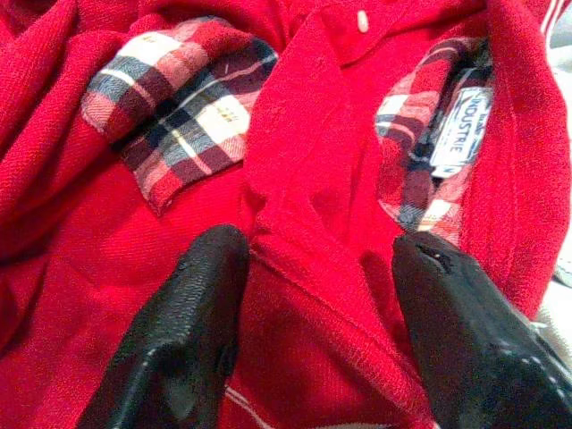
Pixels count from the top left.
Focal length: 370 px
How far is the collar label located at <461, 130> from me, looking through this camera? roughly 14.3 centimetres
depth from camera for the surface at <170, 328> roughly 6.0 centimetres
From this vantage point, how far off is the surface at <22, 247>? roughly 12.8 centimetres
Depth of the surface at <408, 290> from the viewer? roughly 8.5 centimetres
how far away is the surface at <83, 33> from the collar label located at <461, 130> roughly 15.5 centimetres
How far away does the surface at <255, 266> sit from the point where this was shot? roughly 9.8 centimetres
